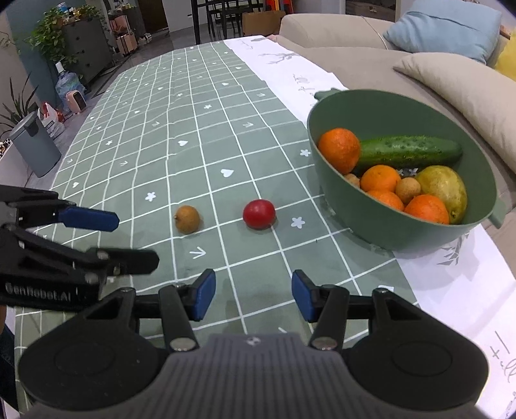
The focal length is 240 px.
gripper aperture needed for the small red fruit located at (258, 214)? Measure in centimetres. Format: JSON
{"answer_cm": 2.9}

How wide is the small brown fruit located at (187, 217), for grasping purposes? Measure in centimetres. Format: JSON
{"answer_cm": 2.4}

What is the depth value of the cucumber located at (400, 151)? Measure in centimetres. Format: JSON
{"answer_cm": 21.1}

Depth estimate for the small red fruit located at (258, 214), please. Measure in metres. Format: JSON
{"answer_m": 0.217}

